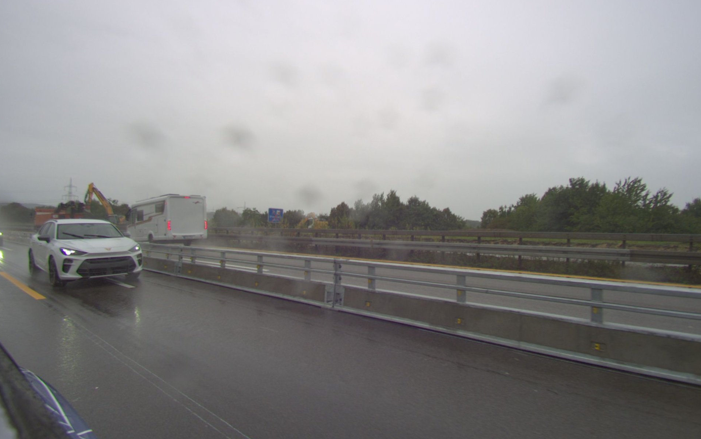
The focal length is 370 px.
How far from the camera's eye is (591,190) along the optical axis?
164 ft

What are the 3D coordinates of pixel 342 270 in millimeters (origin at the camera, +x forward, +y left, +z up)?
(10858, 236, -1486)

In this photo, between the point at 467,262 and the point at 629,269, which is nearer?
the point at 629,269

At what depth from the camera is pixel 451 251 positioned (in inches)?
505

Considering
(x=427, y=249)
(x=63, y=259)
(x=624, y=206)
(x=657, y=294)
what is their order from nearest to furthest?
(x=657, y=294)
(x=63, y=259)
(x=427, y=249)
(x=624, y=206)

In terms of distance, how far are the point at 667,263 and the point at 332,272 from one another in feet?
29.9

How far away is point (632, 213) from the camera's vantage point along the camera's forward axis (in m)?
45.8

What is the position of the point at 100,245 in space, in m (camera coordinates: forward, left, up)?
(9.92, 6.84, -0.70)

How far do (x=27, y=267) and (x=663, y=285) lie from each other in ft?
54.6

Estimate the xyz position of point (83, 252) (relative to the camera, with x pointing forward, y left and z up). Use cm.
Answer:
(958, 707, -85)

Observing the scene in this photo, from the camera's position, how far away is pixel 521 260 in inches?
481

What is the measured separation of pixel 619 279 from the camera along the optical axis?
29.8 feet

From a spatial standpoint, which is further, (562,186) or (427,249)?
(562,186)

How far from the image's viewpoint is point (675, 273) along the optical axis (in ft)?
31.2

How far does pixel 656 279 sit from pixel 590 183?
1921 inches

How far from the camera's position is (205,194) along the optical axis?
63.6 feet

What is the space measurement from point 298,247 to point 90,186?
74041 millimetres

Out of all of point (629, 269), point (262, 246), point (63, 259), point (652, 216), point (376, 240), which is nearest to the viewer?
point (63, 259)

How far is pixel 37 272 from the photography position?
31.2ft

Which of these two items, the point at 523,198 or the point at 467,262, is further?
the point at 523,198

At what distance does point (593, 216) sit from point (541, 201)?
15559 mm

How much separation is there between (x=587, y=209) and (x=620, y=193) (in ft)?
13.5

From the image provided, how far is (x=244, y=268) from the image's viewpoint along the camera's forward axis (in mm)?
11603
